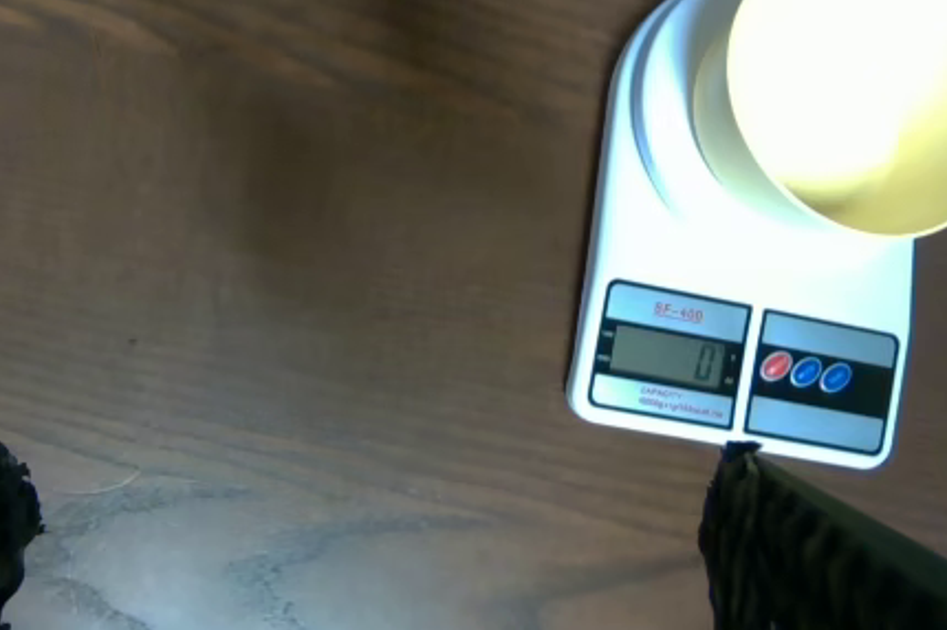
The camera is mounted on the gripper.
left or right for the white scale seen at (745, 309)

The answer is right.

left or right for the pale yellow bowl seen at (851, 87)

The answer is right.

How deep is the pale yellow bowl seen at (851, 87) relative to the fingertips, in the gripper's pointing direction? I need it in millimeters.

Roughly 237 millimeters.

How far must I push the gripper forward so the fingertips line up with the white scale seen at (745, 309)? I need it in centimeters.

19.7 centimeters forward.

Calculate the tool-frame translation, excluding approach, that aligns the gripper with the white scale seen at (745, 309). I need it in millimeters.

Shift 162 millimeters right and 91 millimeters down.

